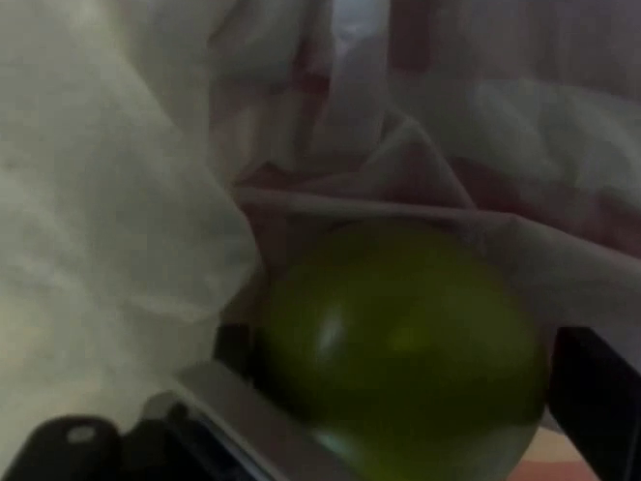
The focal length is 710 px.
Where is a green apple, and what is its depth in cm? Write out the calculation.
Location: (401, 350)
Opposite edges: (297, 262), (522, 453)
Size in the image = √((522 - 297)² + (453 - 262)²) = 295 px
True size ≈ 6.0 cm
Depth = focal length · true size / size in the image = 710 · 6.0 / 295 = 14.4 cm
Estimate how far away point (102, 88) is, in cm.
12.3
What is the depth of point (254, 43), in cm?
14.1
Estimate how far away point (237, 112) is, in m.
0.15
